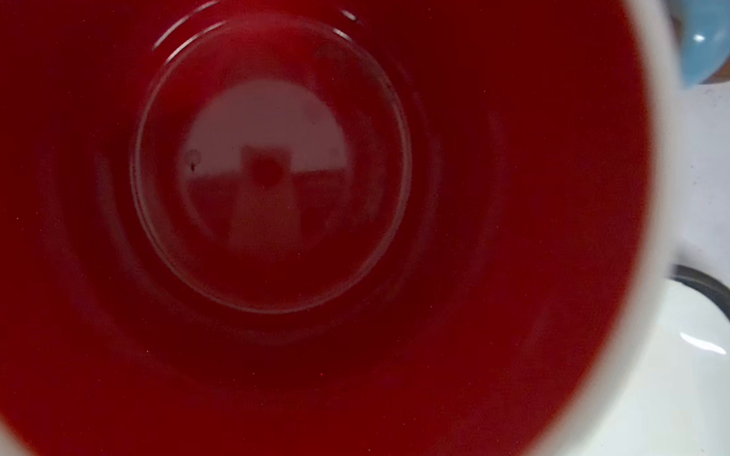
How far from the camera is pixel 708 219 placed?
0.824 feet

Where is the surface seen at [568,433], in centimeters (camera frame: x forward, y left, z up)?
(5.4, -2.0, -1.9)

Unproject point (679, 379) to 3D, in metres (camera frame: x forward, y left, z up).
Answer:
(0.237, -0.129, -0.057)

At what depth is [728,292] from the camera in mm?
230

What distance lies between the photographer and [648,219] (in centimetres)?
5.5

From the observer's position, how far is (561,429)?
5.4 cm

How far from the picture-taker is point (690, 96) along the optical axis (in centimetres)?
25.2

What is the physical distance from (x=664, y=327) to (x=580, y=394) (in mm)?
204

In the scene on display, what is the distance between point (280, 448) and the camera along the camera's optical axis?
6.9 cm

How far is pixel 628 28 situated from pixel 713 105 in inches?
9.71

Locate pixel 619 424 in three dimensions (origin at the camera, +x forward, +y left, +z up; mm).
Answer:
(231, -103, -75)

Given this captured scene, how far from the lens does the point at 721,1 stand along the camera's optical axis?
13.0 cm

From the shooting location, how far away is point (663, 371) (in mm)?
236

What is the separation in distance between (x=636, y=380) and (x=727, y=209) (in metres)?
0.091

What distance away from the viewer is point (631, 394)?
9.15 inches
